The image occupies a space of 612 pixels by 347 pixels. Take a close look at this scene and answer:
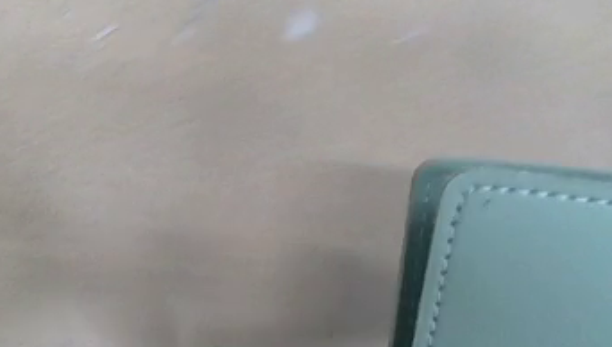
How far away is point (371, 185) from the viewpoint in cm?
21.6

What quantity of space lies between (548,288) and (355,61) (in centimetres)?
9.7

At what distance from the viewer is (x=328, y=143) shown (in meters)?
0.206

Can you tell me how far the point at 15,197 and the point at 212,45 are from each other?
0.058m

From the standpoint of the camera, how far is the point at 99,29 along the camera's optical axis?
16.6cm

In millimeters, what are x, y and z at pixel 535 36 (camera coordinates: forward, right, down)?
(250, 69, -41)

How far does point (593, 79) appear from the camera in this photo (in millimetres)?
269

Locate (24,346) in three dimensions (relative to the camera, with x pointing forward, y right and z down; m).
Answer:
(0.161, -0.062, 0.038)

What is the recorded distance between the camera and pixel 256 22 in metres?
0.189

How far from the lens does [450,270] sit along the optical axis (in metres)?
0.129

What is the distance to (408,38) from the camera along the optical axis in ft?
0.718

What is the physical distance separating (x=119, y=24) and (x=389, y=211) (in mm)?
93

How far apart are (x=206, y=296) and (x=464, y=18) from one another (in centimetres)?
11.0

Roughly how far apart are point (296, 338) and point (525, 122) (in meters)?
0.102

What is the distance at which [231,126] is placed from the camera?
188 millimetres

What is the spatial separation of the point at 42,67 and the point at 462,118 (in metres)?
0.126

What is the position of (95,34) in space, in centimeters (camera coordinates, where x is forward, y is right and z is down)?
(16.5, -4.6, -3.0)

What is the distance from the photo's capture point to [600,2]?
266 millimetres
